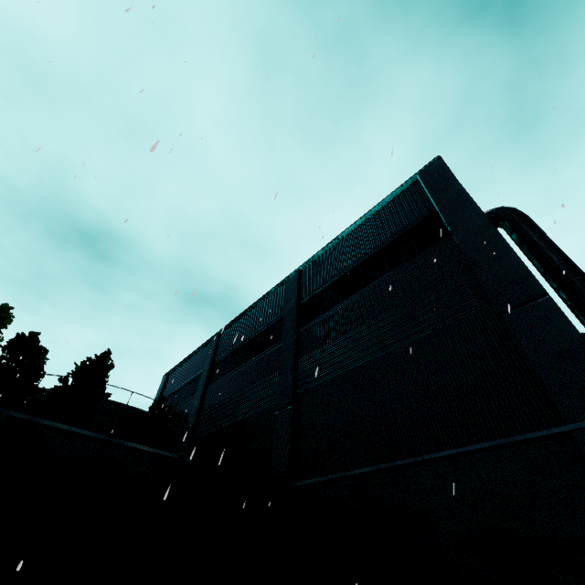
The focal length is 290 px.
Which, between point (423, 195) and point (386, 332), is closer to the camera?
point (386, 332)

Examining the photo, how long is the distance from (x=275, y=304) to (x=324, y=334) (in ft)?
17.1

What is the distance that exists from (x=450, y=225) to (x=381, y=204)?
426cm

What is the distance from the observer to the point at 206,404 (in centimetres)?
1639

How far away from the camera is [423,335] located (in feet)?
26.7

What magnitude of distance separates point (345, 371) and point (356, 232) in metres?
6.73

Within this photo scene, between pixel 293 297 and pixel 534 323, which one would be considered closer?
pixel 534 323

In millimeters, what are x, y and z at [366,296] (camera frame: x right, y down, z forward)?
(2714, 152, 10789)

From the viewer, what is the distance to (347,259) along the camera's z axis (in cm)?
1298

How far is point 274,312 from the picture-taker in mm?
15766

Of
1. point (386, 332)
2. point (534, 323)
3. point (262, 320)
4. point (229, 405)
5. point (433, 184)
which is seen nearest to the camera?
point (534, 323)

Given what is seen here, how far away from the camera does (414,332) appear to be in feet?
27.6

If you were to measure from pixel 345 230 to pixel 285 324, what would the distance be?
17.3ft

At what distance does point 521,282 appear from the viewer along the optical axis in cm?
667

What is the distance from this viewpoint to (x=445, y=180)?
10.4 metres

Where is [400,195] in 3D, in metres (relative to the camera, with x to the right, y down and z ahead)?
(4.59, -4.12, 12.39)

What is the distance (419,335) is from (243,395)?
8.88 meters

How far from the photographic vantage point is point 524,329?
20.2 feet

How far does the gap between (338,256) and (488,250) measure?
6.72 metres

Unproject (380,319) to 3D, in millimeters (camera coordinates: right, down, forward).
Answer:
(2914, 891, 9664)

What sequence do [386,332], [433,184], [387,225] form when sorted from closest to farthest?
[386,332], [433,184], [387,225]

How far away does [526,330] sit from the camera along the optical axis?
611 centimetres

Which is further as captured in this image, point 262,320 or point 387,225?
point 262,320
